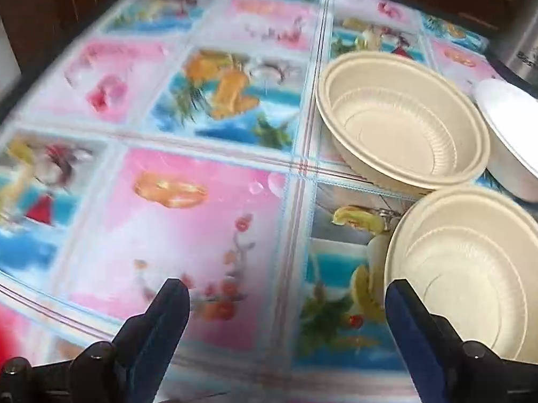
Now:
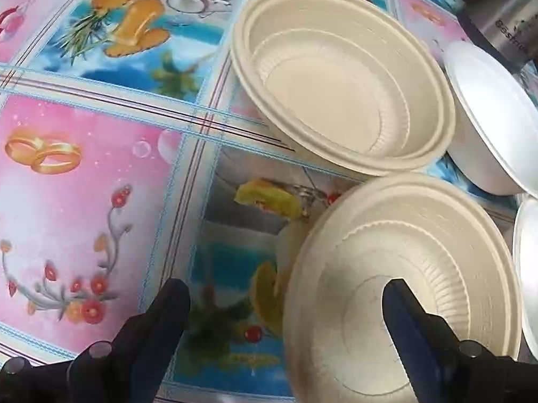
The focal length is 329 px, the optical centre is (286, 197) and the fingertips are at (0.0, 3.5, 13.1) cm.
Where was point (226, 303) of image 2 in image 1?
[333, 298]
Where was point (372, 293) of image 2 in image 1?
[444, 286]
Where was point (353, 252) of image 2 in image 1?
[424, 254]
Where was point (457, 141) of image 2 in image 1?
[495, 159]
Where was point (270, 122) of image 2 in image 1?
[355, 159]
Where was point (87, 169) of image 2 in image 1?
[212, 203]
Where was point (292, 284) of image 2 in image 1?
[383, 281]
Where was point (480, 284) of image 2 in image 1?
[531, 275]
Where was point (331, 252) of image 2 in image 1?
[405, 254]
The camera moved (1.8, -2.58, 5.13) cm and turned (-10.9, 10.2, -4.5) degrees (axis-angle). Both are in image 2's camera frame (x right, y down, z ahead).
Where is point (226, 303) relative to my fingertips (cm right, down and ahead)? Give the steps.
Match in image 1: (333, 298)
Lens distortion: small
Without the rotation = (333, 298) rotated by (10.9, -10.2, 4.5) degrees = (268, 233)
Disparity in y = 233 - 303 = -70 px
Pixels from centre = 233 - 197 = 36 px
Depth = (focal length * move down - pixels from centre * move ahead) / disparity = (329 * (-2.58) - 36 * 5.13) / (-70) = (-848.82 - 184.68) / (-70) = -1033.5 / (-70) = 14.8 cm
Right of the camera: about -2.9 cm
Down from the camera: about 5.0 cm
Offset = (right, down, depth) - fingertips = (-2.9, 5.0, 14.8) - (0.0, 3.5, 13.1) = (-2.9, 1.5, 1.7) cm
Between the fingers? no
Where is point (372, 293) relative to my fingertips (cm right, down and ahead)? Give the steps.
Match in image 1: (444, 286)
Lens distortion: too large to triangulate
Depth by eye: about 16.9 cm
Right of the camera: about 4.6 cm
Down from the camera: about 5.2 cm
Offset = (right, down, depth) - fingertips = (4.6, 5.2, 16.9) - (0.0, 3.5, 13.1) = (4.6, 1.7, 3.8) cm
Between the fingers? no
